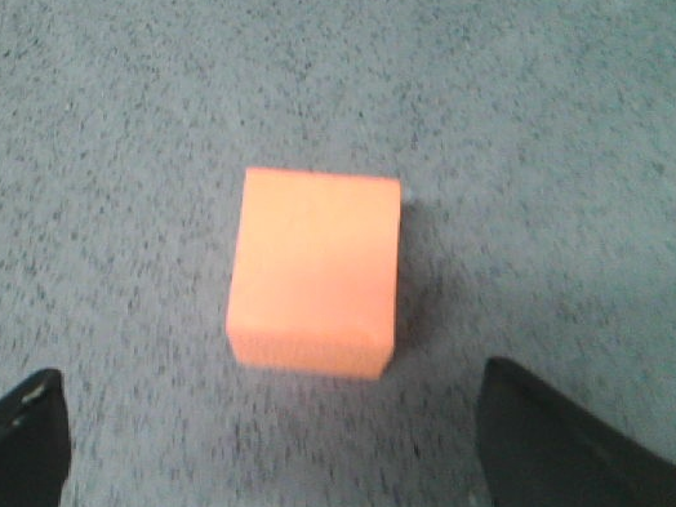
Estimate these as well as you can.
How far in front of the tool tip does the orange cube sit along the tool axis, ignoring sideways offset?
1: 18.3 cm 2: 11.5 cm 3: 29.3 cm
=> 2
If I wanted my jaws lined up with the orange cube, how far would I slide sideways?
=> 1.3 cm right
